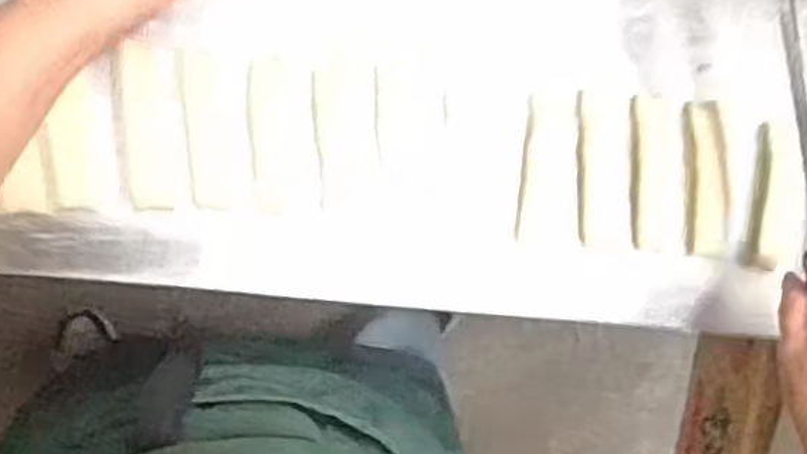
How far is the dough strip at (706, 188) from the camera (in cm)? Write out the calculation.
Edge pixels: (705, 101), (709, 256)
Actual size: about 10.9 cm
Apparent size = sqrt((709 - 705)^2 + (256 - 101)^2) = 155 px
Focal length: about 830 px
Depth = focal length * actual size / apparent size = 830 * 10.9 / 155 = 58.4 cm
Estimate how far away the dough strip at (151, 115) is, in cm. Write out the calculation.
Edge pixels: (145, 42), (156, 211)
Actual size: about 10.4 cm
Apparent size = sqrt((156 - 145)^2 + (211 - 42)^2) = 169 px
Depth = focal length * actual size / apparent size = 830 * 10.4 / 169 = 51.1 cm
